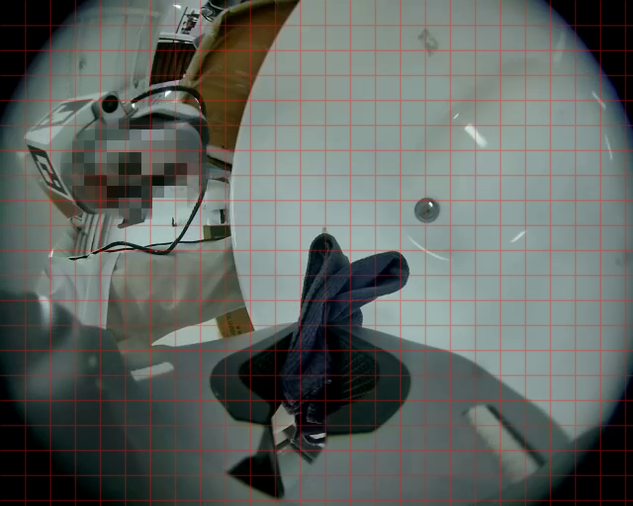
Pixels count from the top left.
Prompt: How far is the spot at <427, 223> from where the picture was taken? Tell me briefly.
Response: 0.349 metres.

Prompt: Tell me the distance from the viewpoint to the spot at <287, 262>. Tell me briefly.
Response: Approximately 0.312 metres.

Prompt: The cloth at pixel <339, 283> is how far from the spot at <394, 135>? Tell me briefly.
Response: Best guess: 0.414 metres.

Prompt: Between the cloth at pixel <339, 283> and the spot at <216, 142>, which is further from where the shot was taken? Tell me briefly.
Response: The spot at <216, 142>, I'd say.

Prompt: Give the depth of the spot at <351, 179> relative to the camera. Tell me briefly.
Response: Looks like 0.342 metres.

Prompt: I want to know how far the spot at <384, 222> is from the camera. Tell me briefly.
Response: Around 0.367 metres.

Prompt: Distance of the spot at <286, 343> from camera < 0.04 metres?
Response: nope

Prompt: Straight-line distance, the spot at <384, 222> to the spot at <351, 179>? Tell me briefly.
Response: Best guess: 0.140 metres.

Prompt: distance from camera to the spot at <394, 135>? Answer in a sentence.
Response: I'd say 0.295 metres.

